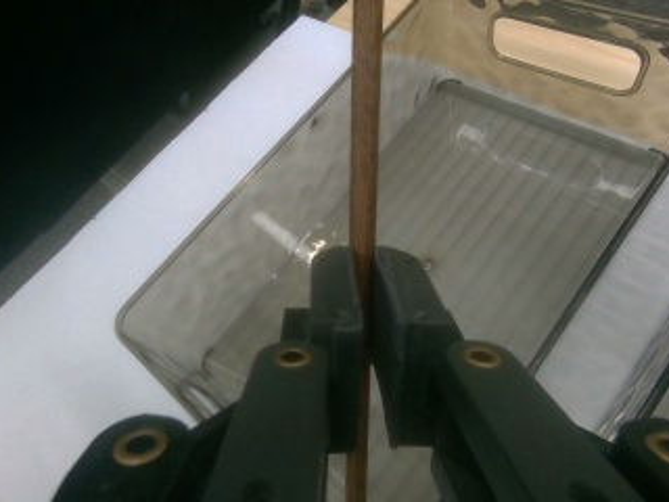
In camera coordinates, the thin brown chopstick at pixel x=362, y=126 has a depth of 8.5cm.
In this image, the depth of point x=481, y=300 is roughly 24.3cm.
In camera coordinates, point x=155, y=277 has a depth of 21.1cm.
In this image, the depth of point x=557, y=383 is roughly 21.7cm.
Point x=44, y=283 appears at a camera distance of 32.6cm.
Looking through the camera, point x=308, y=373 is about 6.6cm away.
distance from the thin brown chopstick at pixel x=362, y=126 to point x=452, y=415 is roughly 5.2cm
